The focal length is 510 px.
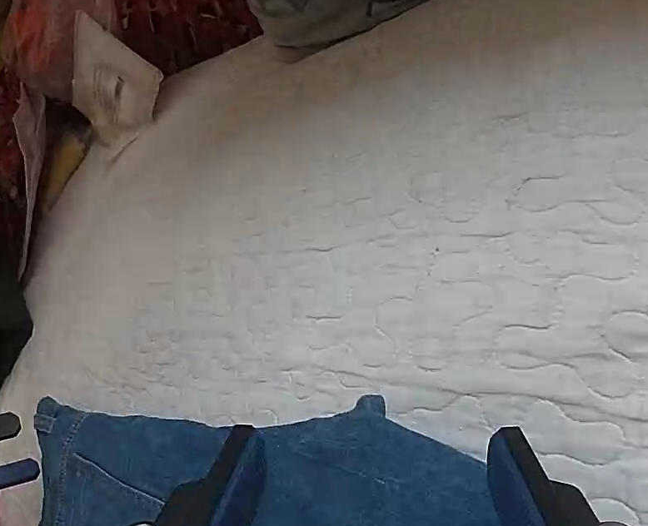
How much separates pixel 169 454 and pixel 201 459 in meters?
0.02

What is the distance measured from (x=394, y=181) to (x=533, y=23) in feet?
0.40

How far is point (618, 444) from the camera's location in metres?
0.14

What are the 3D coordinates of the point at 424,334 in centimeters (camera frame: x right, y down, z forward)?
(4.0, 2.9, 20.0)

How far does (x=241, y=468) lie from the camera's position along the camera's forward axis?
98 mm

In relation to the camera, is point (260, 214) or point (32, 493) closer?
point (260, 214)

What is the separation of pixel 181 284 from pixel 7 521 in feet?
1.37

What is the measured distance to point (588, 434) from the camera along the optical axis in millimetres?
146

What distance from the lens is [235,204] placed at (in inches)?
13.46

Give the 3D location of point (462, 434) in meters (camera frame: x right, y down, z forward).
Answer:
(0.049, 0.061, 0.172)

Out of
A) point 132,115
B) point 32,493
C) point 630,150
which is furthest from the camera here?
point 132,115

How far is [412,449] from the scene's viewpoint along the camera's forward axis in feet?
0.52

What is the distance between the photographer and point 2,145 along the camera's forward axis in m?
0.81

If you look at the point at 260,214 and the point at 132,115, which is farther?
the point at 132,115

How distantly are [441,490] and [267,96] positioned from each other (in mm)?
328

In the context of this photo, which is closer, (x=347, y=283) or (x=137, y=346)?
(x=347, y=283)

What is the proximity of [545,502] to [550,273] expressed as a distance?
11.5 centimetres

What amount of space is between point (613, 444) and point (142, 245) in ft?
1.24

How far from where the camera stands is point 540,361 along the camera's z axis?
6.51 inches

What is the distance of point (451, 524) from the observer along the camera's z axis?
0.14m

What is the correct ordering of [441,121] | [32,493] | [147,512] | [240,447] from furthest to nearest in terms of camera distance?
[32,493], [441,121], [147,512], [240,447]

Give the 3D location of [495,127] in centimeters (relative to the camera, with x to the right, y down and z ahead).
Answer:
(7.9, -6.5, 22.6)

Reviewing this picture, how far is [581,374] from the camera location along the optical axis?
0.15 metres
